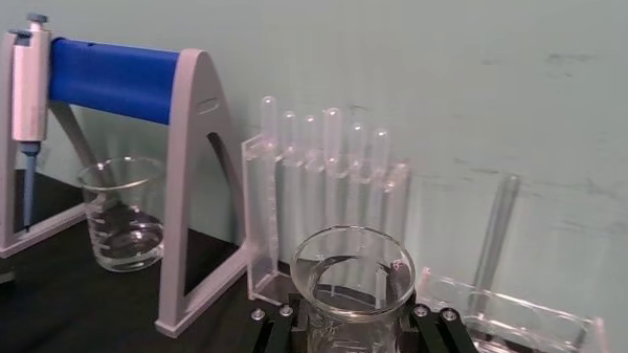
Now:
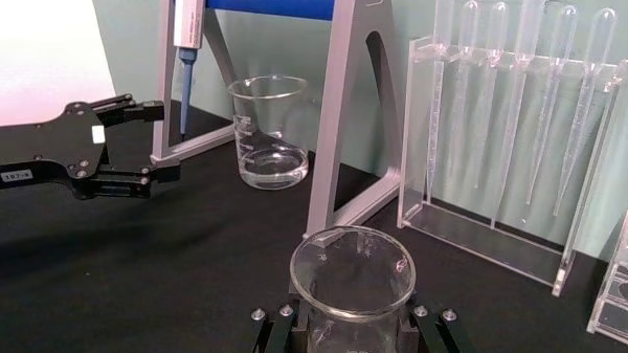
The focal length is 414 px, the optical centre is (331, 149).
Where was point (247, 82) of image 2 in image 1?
[100, 166]
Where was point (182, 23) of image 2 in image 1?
[22, 117]
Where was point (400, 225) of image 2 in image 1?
[251, 298]
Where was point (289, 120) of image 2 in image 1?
[142, 205]
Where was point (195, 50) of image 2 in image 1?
[38, 142]
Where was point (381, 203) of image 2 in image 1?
[234, 278]
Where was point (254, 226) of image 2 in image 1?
[106, 317]
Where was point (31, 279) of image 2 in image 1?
out of view
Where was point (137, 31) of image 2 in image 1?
out of view
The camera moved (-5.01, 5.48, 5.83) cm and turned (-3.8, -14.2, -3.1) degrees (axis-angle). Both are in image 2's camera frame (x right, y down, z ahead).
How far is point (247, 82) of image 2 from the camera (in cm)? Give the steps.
In image 1: (100, 166)
Lens distortion: small
With the camera's turn undone = (100, 166) rotated by (3.8, 14.2, 3.1) degrees = (220, 129)
Parallax in y = 129 - 82 = 47 px
Pixels from centre = 129 - 149 = -20 px
Depth = (focal length · move down - pixels from centre · move ahead) / parallax = (414 · 5.48 - (-20) · 5.83) / 47 = (2268.72 - (-116.6)) / 47 = 2385.32 / 47 = 50.8 cm
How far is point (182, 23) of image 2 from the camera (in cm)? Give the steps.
In image 1: (22, 117)
Lens distortion: small
With the camera's turn undone = (22, 117) rotated by (3.8, 14.2, 3.1) degrees = (160, 83)
Parallax in y = 83 - 23 = 60 px
Pixels from centre = 83 - 149 = -66 px
Depth = (focal length · move down - pixels from centre · move ahead) / parallax = (414 · 5.48 - (-66) · 5.83) / 60 = (2268.72 - (-384.78)) / 60 = 2653.5 / 60 = 44.2 cm
